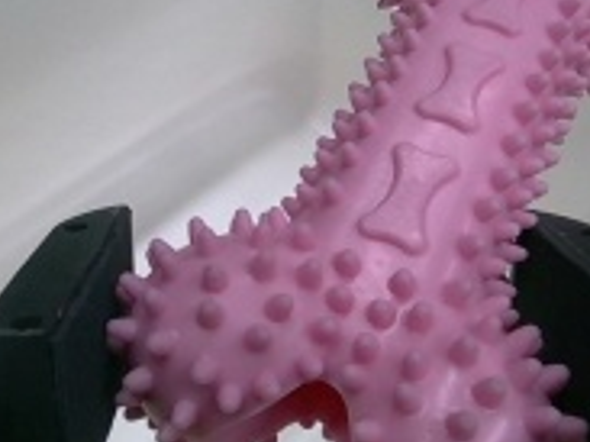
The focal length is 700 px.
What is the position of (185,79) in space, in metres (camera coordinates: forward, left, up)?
(0.323, 0.051, 0.066)

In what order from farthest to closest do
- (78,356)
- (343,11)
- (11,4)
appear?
(343,11) → (11,4) → (78,356)

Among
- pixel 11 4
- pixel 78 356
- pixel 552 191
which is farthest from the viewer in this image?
pixel 552 191

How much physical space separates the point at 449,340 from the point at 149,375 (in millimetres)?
33

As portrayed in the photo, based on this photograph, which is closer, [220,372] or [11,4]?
[220,372]

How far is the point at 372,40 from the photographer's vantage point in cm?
31.3

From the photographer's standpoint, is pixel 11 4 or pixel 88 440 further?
pixel 11 4

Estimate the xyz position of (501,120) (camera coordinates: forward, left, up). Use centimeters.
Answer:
(8.9, -2.5, 1.2)

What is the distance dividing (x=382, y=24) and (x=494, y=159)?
0.758 ft

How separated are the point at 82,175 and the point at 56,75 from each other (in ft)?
0.20

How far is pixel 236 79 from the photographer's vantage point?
1.140ft

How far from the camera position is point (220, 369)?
0.07m

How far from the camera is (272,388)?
0.07 m

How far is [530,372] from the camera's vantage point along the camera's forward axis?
0.250 feet

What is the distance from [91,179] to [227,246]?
0.25 m

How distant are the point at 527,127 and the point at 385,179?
2.1 centimetres

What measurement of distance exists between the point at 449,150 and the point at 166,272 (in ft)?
0.12

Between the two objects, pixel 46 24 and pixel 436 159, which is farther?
pixel 46 24

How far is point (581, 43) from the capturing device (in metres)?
0.10

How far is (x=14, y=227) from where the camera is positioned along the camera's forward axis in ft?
0.95

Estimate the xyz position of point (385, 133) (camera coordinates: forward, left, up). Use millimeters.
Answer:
(86, -11, 11)

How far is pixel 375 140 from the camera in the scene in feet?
0.28

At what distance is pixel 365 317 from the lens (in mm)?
77
